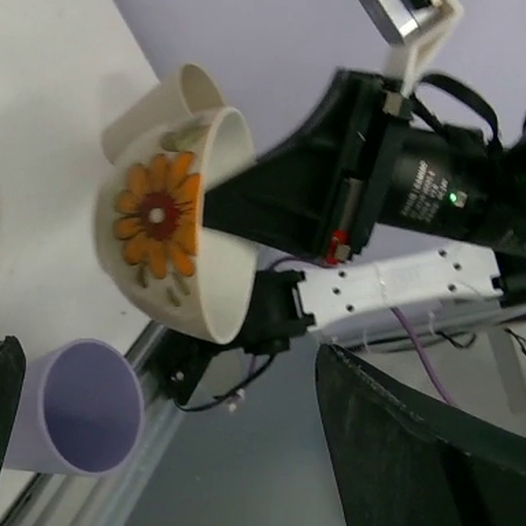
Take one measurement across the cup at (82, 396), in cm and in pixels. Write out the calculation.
Physical size ~ 8.7 cm
Opposite edges: (67, 472), (94, 339)
Size in pixels = sqrt((94 - 67)**2 + (472 - 339)**2) = 136 px
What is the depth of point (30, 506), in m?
0.429
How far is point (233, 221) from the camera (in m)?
0.310
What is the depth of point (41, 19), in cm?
59.5
